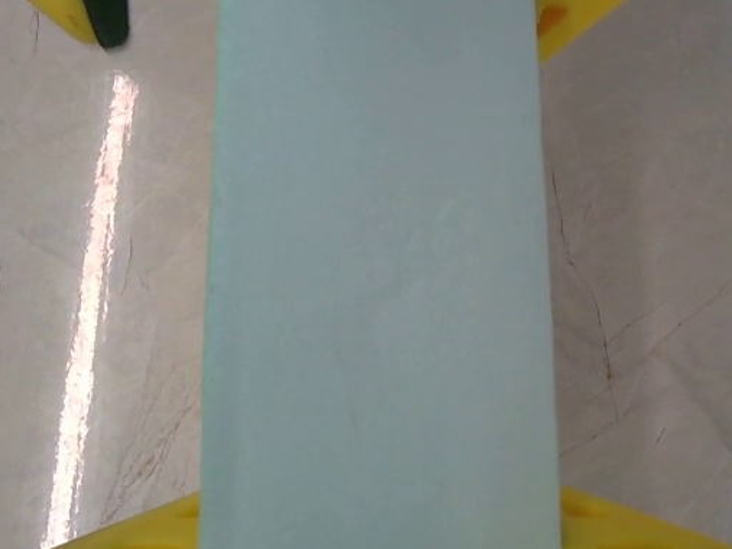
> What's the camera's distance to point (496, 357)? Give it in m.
0.061 metres
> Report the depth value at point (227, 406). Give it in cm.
5.7 centimetres
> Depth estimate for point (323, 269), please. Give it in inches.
2.4 inches
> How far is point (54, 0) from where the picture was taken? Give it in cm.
9.5 centimetres
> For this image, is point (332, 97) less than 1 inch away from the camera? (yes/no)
No
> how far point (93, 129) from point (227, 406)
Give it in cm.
15.4 centimetres
